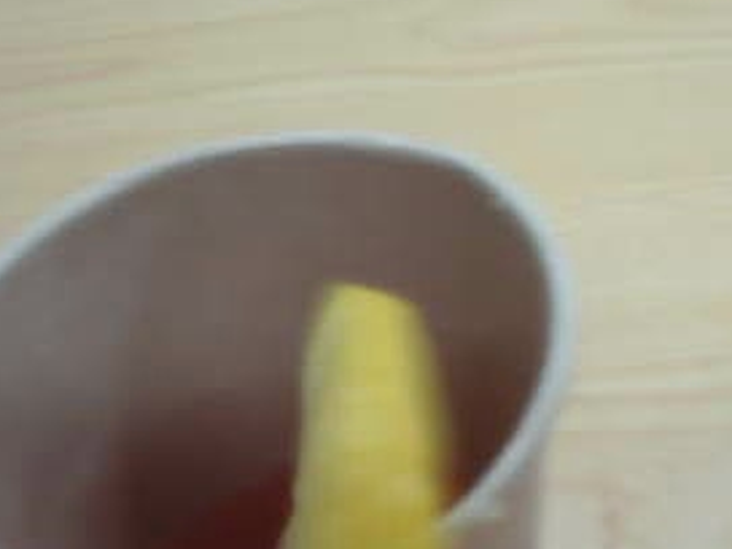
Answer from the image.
far object the spot at pixel (74, 426) vs the spot at pixel (361, 41) - the spot at pixel (361, 41)
the spot at pixel (636, 4) range from camera - 35.6 centimeters
the spot at pixel (636, 4) → the spot at pixel (361, 41) length - 8.2 centimeters
